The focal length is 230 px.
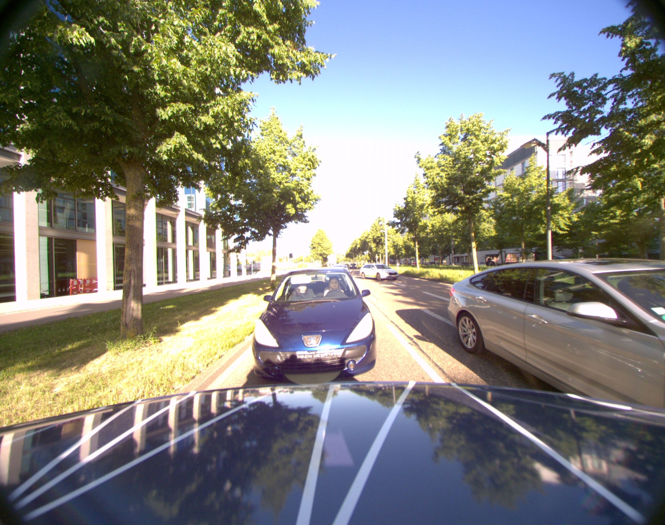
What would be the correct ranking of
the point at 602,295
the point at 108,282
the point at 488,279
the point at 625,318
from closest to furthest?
the point at 602,295, the point at 625,318, the point at 488,279, the point at 108,282

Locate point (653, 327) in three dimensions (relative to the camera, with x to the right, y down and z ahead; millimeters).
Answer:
(3469, 682, 2534)

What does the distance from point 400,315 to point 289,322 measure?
4921 millimetres

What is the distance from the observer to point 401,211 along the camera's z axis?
77.9 ft

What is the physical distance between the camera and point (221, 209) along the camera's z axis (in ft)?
43.3

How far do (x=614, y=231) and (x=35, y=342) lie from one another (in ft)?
131

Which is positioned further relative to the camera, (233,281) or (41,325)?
(233,281)

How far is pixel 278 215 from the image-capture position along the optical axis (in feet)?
46.1

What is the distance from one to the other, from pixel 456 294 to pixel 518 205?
2552cm

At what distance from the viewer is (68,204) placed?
5105mm

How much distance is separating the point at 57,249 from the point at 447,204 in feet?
78.9

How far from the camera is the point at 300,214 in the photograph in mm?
14828

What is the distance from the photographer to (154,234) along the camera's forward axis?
1883 centimetres

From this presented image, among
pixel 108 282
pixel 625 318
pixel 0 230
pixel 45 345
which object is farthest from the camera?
pixel 108 282

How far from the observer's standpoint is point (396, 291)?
13.0m

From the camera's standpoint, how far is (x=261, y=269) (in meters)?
56.1

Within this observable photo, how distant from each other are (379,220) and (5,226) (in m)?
41.6

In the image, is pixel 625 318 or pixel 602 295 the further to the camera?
pixel 625 318

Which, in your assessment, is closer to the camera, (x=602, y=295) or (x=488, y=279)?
(x=602, y=295)

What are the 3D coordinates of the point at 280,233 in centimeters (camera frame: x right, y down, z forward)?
(-403, -241, 1760)

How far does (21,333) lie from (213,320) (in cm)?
487

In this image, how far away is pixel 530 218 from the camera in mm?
23034

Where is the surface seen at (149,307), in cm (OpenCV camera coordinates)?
(-783, 181, 994)
